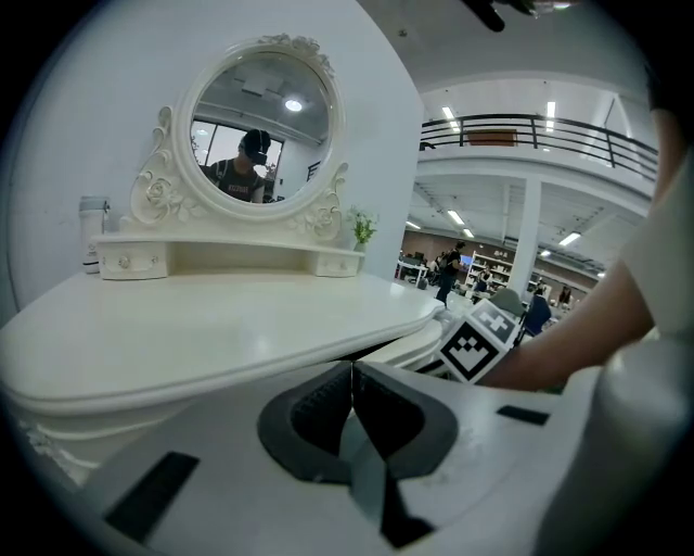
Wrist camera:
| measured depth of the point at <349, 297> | 38.3 cm |
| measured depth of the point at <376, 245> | 84.0 cm |
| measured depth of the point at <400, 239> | 102.0 cm |
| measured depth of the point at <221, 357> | 13.0 cm |
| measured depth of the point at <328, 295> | 36.5 cm |
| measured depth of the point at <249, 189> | 39.7 cm |
